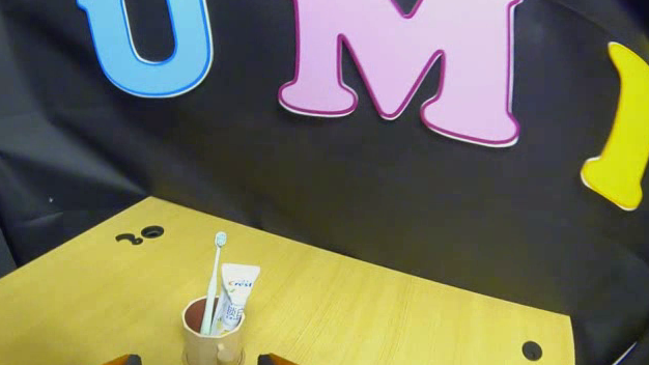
Operator: Give the pixel coordinates of the cup.
Robot: (206, 352)
Operator: What's the distance to the surface at (275, 226) from the camera position? Give it in millimetres. No need to be exact.
Robot: 713
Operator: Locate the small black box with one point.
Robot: not in view
Operator: In this image, which is closer: the surface at (212, 47) or the surface at (12, 188)?
Robot: surface at (212, 47)
